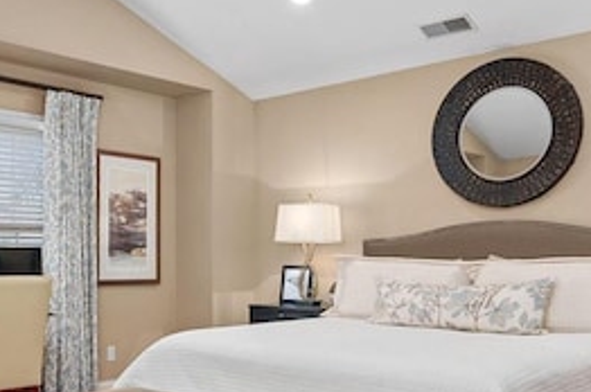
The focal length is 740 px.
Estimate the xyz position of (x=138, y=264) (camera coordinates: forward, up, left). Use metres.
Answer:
(5.75, -0.55, 1.26)

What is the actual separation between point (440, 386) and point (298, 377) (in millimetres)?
590

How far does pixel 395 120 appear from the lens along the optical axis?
5.50 m

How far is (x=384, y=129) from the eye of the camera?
218 inches

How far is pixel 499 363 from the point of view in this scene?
8.99 ft

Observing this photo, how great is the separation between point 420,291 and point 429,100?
1.69 metres

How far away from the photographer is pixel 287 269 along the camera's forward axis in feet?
19.0

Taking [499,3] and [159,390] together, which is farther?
[499,3]

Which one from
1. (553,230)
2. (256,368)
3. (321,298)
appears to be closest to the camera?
(256,368)

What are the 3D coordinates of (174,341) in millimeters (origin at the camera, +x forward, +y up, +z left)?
(3435, -698, 583)

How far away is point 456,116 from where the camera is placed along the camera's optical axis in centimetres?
514

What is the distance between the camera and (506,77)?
4.95m

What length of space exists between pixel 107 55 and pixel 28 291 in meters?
1.88

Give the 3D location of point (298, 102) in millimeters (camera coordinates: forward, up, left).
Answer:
(6084, 736, -3)

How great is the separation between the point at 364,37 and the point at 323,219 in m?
1.29

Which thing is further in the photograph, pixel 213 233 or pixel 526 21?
pixel 213 233

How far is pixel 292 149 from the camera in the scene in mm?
6097

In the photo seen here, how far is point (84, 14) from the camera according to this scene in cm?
499

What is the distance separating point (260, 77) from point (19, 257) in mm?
2441

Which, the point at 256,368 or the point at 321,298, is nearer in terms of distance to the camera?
the point at 256,368

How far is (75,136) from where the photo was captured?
208 inches

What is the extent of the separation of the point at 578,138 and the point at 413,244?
1205mm

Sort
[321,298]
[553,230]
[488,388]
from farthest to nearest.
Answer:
1. [321,298]
2. [553,230]
3. [488,388]
